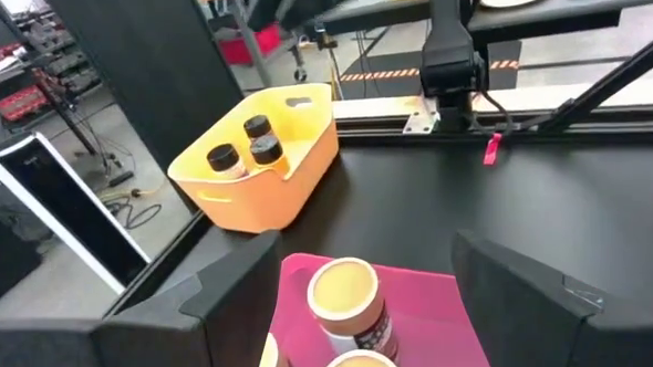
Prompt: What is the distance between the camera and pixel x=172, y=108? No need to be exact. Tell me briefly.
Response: From the lens, pixel x=172, y=108 is about 1.66m away.

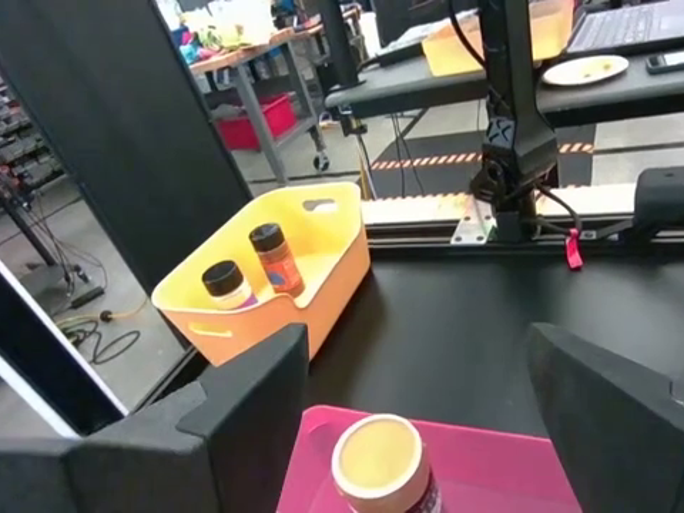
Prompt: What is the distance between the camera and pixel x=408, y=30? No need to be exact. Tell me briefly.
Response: From the lens, pixel x=408, y=30 is about 1.23m away.

